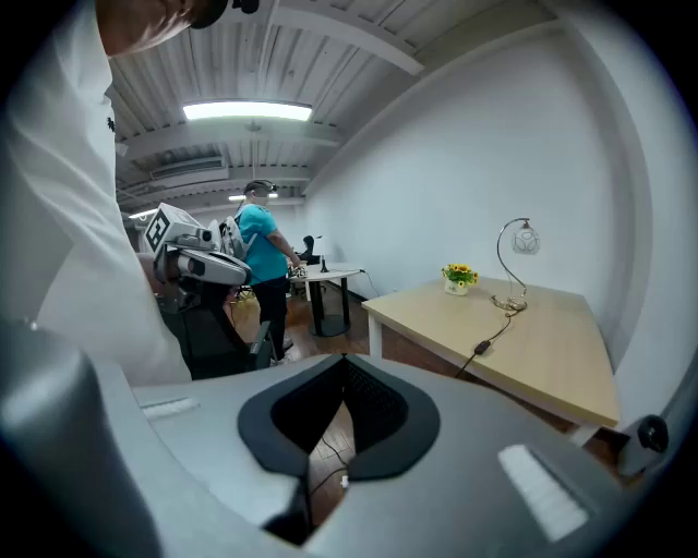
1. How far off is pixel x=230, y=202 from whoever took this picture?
361.1 cm
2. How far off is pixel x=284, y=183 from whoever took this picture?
396.9 cm
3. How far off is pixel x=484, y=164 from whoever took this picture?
83.3 cm
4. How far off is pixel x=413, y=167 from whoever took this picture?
136.6 cm
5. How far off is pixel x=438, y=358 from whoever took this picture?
122.7 cm
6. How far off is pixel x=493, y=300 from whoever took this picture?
64.2 cm
